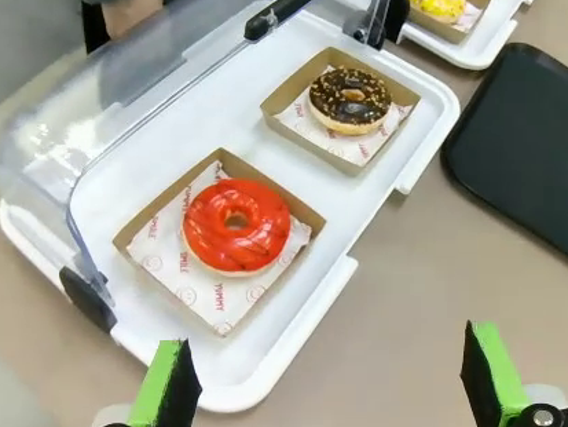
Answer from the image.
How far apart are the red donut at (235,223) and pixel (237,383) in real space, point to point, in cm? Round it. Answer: roughly 15 cm
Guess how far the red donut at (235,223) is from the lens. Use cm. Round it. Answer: Estimated at 46 cm.
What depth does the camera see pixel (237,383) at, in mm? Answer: Depth: 384 mm.
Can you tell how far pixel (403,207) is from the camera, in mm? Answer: Looks like 505 mm.
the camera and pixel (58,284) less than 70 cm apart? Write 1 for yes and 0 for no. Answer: 1
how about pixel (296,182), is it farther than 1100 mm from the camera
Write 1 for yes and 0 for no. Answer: 0
